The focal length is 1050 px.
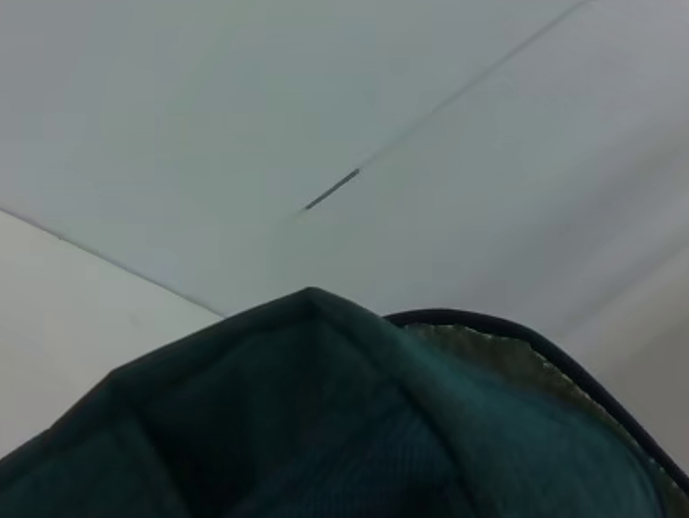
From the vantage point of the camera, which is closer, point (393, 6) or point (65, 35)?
point (65, 35)

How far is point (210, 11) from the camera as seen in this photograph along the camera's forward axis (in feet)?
1.572

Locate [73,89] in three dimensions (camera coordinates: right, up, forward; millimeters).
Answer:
(-124, 78, 475)

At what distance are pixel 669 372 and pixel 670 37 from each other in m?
0.916

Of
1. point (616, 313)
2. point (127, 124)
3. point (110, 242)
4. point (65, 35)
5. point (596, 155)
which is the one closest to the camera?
point (65, 35)

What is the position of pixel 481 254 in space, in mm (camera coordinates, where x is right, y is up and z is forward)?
(118, 4, 931)

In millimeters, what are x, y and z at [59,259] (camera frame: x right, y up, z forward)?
(-153, -1, 560)

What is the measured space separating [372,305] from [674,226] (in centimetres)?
41.7

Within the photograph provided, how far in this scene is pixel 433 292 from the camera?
95.5cm

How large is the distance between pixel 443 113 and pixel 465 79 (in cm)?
3.2

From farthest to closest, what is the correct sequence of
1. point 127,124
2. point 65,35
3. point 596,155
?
point 596,155 → point 127,124 → point 65,35

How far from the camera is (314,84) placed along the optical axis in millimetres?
575

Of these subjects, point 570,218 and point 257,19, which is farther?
point 570,218

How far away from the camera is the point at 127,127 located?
0.521m

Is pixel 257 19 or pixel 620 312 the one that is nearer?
pixel 257 19

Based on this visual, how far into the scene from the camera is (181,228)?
2.078ft

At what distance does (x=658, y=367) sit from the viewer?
5.202ft

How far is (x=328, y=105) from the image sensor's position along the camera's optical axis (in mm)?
601

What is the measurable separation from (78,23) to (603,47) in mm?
396

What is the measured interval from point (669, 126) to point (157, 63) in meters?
0.539

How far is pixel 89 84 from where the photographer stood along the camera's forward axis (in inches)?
18.81

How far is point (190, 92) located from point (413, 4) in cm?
13.0

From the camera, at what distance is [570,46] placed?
2.264ft
